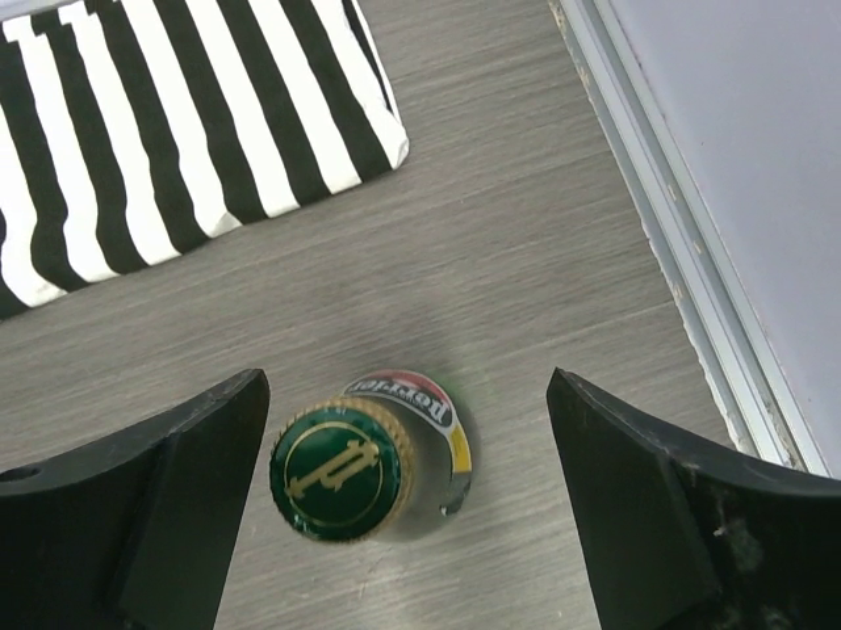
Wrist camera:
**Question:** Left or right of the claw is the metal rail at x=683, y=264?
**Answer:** right

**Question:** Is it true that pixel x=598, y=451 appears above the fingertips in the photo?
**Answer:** no

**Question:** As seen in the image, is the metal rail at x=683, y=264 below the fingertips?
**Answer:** no

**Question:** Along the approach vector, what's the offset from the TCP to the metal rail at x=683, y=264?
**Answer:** 5.0in

